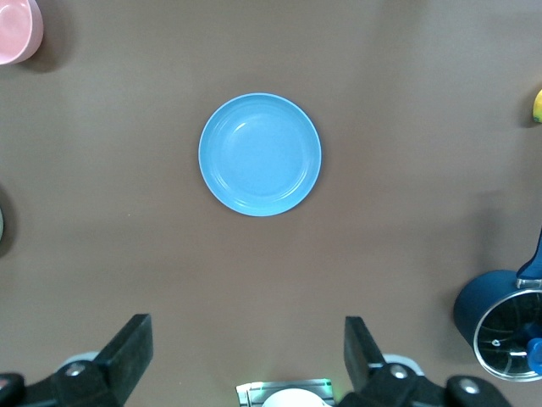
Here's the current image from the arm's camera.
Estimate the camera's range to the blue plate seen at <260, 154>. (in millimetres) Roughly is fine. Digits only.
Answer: 550
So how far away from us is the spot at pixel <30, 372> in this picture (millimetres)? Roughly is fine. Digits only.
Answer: 693
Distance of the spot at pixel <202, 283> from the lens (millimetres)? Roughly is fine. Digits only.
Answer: 622
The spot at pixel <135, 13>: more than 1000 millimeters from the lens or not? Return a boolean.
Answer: False
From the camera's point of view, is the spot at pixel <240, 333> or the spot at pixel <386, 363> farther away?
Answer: spot at pixel <240, 333>
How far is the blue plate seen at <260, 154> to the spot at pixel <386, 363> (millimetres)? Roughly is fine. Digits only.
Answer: 465
